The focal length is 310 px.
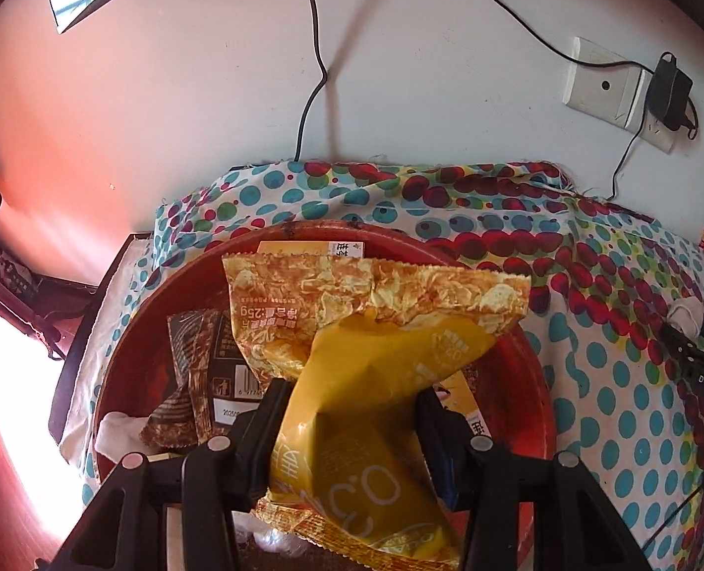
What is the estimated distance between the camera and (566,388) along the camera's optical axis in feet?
0.527

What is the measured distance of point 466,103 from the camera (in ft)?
0.858

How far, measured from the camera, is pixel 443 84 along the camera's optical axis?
252 millimetres

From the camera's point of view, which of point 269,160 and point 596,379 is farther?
point 269,160

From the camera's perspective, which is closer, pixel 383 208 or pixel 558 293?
pixel 558 293

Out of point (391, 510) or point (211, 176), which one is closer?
point (391, 510)

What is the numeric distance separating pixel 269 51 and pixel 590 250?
401 millimetres

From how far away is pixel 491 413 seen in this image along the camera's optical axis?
0.180 meters

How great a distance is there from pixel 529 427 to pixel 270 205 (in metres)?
0.315

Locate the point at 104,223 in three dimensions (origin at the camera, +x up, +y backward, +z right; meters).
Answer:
(0.167, -0.569, -0.619)

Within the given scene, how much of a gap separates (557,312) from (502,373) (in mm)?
70

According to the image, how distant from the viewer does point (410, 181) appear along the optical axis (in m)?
0.282

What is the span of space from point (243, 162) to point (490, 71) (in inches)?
12.99

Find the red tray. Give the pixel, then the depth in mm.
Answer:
(518, 357), 169 mm

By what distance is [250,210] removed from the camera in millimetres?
320

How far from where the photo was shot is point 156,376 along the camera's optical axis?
0.702 feet

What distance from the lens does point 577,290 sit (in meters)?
0.227

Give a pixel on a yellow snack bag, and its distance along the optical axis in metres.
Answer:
(369,386), 0.078 metres

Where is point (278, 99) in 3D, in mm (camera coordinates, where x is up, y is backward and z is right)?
(217, -299, -83)
